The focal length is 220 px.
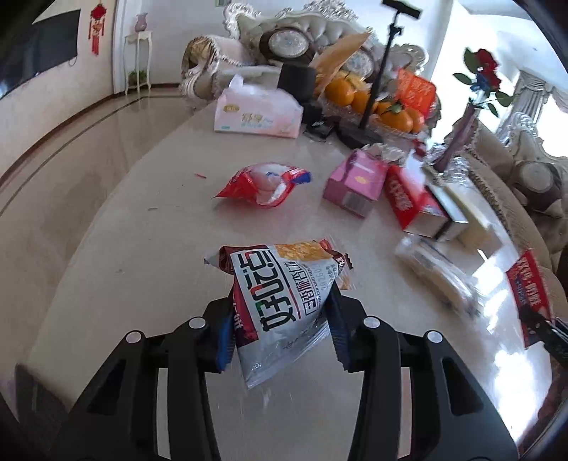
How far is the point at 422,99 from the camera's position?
0.443 metres

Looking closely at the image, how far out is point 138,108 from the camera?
1.786 meters

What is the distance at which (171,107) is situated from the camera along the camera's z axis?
1817mm

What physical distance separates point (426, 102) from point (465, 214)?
16.57 inches

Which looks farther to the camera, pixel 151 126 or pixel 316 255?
pixel 151 126

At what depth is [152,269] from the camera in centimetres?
14.2

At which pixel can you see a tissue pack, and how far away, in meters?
[257,115], 0.302 meters

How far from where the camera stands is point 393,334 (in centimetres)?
6.5

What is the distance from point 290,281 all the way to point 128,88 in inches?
142.64

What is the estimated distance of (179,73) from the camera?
7.125 ft

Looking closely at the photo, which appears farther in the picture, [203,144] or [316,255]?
[203,144]

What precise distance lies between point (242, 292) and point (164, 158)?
0.239 meters

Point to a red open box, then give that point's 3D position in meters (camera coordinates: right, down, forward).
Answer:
(412, 202), at (0.150, -0.032, 0.221)

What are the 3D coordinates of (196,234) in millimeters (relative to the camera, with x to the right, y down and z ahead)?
(-73, 3, 174)

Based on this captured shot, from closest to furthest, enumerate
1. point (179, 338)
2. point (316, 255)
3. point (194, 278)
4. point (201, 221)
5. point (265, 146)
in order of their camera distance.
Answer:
1. point (179, 338)
2. point (316, 255)
3. point (194, 278)
4. point (201, 221)
5. point (265, 146)

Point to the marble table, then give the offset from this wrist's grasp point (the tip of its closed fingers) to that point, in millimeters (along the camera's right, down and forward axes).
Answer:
[124, 248], offset (-133, -19, 17)

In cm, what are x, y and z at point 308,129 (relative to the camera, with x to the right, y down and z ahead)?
(4.7, -18.7, 37.4)

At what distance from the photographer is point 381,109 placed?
428 millimetres

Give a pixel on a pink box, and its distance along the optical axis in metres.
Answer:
(355,181), 0.227 metres

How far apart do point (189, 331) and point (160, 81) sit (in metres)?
3.523

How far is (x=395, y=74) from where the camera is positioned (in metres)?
1.296
